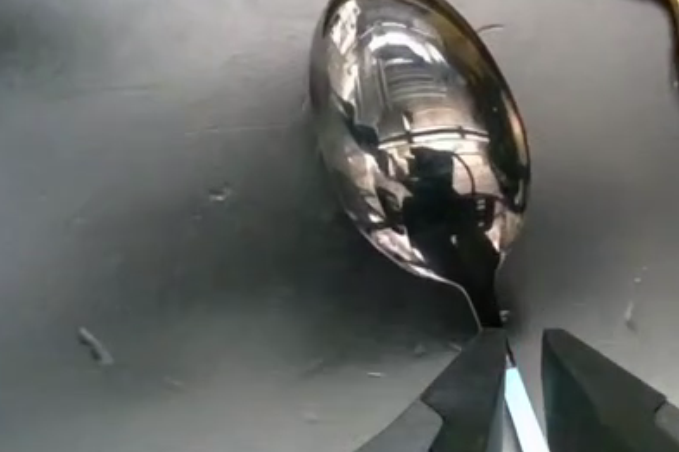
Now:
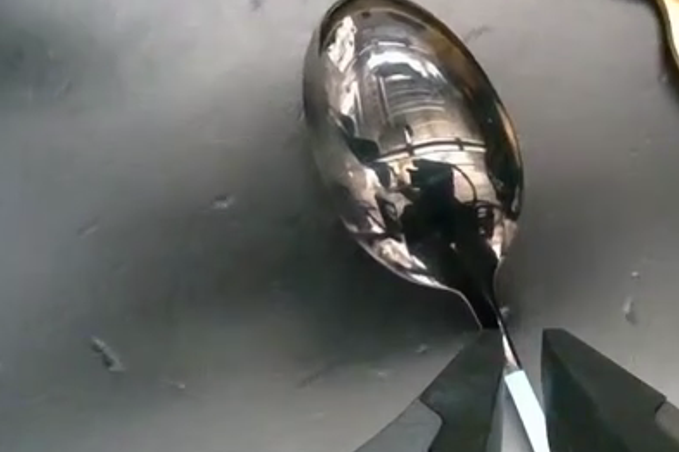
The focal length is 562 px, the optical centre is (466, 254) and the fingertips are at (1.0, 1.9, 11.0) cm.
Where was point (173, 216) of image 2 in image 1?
[166, 207]
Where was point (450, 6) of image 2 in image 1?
[460, 0]
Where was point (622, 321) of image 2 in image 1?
[623, 328]
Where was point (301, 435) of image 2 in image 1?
[297, 440]
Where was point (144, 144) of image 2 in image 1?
[137, 132]
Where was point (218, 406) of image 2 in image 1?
[212, 407]
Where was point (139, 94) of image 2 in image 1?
[133, 79]
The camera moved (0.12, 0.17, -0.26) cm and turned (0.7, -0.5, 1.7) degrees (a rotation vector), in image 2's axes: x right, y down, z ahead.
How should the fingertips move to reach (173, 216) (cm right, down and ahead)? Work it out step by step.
Match in image 1: (166, 207)
Lens distortion: small
With the camera's turn undone = (166, 207) rotated by (-0.7, 0.5, -1.7) degrees = (171, 223)
Parallax in y = 223 - 216 = 7 px, too small to triangulate
Depth ≈ 10.0 cm
Right of the camera = (x - centre x) · depth / focal length = (173 - 466) · 10.0 / 562 = -5.2 cm
Down from the camera = (y - centre y) · depth / focal length = (216 - 254) · 10.0 / 562 = -0.7 cm
Offset = (right, down, depth) - fingertips = (-5.2, -0.7, 10.0) - (1.0, 1.9, 11.0) = (-6.2, -2.6, -1.0) cm
Between the fingers? no
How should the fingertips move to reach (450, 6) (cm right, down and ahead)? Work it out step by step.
Match in image 1: (460, 0)
Lens distortion: small
With the camera's turn undone = (460, 0) rotated by (-0.7, 0.5, -1.7) degrees = (458, 8)
Parallax in x = 458 - 450 = 8 px, too small to triangulate
Depth ≈ 10.2 cm
Right of the camera = (x - centre x) · depth / focal length = (450 - 466) · 10.2 / 562 = -0.3 cm
Down from the camera = (y - centre y) · depth / focal length = (6 - 254) · 10.2 / 562 = -4.5 cm
Offset = (right, down, depth) - fingertips = (-0.3, -4.5, 10.2) - (1.0, 1.9, 11.0) = (-1.3, -6.4, -0.8) cm
Between the fingers? no
